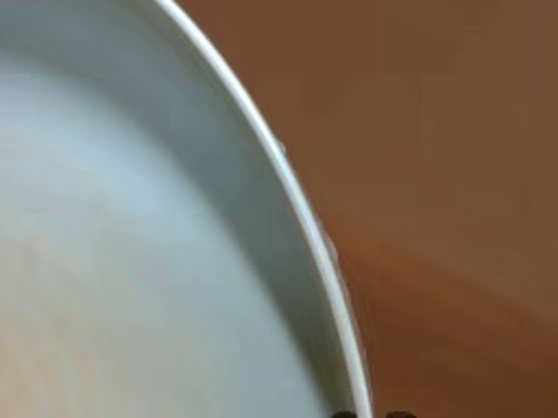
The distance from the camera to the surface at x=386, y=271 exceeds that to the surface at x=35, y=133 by 36.0 centimeters.
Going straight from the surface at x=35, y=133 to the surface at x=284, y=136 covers 32.9 centimeters.
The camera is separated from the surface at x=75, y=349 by 12.4 centimeters.
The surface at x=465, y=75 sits 39.7 centimeters from the camera.
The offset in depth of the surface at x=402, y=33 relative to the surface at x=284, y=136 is -6.4 centimeters.
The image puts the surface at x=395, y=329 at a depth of 45.7 centimeters.
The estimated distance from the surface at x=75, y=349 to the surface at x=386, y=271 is 37.9 centimeters.
